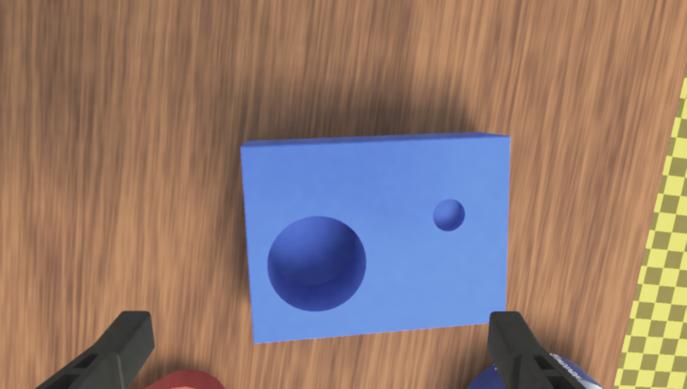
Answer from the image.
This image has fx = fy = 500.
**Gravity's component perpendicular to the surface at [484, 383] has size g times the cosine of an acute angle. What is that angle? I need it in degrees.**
~90 degrees

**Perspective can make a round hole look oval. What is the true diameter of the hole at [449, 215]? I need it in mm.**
~14 mm

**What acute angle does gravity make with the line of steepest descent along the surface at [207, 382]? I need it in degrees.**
~0 degrees

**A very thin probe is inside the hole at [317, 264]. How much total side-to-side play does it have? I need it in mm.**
~42 mm

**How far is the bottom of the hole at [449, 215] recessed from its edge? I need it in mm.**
~6 mm

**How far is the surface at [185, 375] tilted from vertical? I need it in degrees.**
~0 degrees

